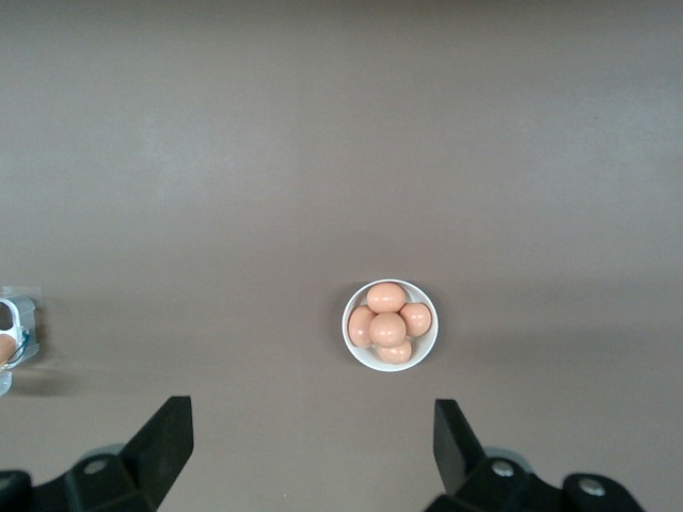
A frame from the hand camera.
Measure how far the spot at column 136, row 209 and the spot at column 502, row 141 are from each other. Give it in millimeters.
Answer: ~492 millimeters
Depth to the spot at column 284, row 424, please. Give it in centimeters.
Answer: ~59.7 centimeters
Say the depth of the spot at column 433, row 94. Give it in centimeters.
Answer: ~51.5 centimeters
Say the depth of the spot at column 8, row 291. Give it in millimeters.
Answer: ~590 millimeters
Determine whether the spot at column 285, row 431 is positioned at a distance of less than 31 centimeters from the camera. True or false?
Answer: false
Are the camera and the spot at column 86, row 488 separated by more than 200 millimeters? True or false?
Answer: false
